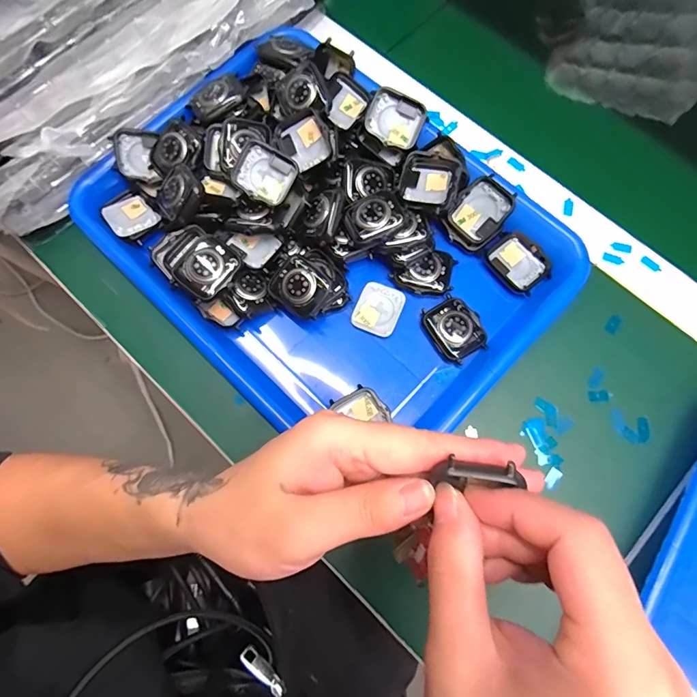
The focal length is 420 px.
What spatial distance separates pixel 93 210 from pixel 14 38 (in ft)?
0.356

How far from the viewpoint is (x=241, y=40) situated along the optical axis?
0.344 meters

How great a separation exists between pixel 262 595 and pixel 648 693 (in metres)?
0.303

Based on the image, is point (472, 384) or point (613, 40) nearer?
point (472, 384)

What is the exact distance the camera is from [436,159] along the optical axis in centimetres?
31.3

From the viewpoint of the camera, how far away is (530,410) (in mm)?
302

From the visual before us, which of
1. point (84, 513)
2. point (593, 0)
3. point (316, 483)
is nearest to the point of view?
point (316, 483)

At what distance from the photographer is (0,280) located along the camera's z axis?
1054 millimetres

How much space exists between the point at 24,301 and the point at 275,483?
1272 millimetres

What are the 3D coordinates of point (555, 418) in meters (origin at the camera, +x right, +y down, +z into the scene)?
(0.149, 0.050, 0.300)

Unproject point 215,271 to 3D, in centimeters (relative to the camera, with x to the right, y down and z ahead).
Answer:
(-9.4, -5.4, 29.3)

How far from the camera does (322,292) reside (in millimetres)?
296

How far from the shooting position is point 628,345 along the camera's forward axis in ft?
1.027

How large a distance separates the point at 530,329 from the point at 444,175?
0.427 feet

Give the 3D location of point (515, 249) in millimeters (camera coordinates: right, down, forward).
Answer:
(131, -78, 327)

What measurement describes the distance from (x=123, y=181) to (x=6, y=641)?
12.46 inches

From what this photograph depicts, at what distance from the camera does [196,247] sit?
0.964ft

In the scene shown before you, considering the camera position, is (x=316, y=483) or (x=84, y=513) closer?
(x=316, y=483)

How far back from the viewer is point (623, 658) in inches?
4.58

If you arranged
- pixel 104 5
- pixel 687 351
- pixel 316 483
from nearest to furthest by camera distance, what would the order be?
pixel 316 483
pixel 104 5
pixel 687 351

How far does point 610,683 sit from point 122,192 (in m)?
0.397

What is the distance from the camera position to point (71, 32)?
0.281m

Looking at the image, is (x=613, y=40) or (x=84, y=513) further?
(x=613, y=40)
